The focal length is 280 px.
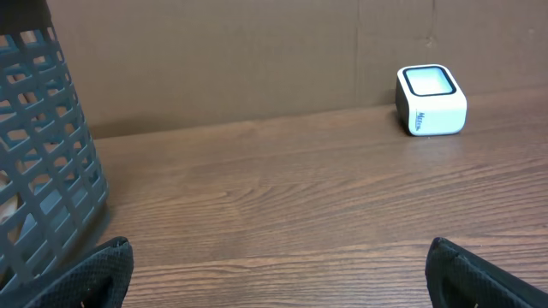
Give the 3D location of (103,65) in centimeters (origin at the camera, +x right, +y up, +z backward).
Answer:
(-37.2, 19.4, -59.5)

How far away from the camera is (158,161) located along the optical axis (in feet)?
1.693

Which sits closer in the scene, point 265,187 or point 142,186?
point 265,187

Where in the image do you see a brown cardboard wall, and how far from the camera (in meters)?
[256,51], 0.573 meters

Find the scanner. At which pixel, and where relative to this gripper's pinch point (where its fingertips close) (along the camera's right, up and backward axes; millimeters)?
(431, 101), offset (257, 122, -357)

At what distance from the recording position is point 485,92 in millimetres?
602

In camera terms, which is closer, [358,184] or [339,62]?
[358,184]

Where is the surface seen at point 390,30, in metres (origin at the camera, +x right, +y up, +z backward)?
(0.229, 0.248, -0.549)

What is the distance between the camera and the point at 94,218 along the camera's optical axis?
352mm

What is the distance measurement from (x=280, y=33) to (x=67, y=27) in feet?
1.426

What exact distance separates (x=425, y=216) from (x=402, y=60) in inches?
15.04

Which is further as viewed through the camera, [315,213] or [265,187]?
[265,187]

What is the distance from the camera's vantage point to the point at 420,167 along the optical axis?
0.402m

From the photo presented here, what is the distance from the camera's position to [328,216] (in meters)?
0.341

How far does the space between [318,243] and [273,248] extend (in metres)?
0.050

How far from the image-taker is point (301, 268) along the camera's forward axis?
0.282m

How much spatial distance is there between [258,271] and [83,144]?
0.910ft

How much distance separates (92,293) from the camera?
0.073 meters

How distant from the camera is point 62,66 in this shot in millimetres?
315
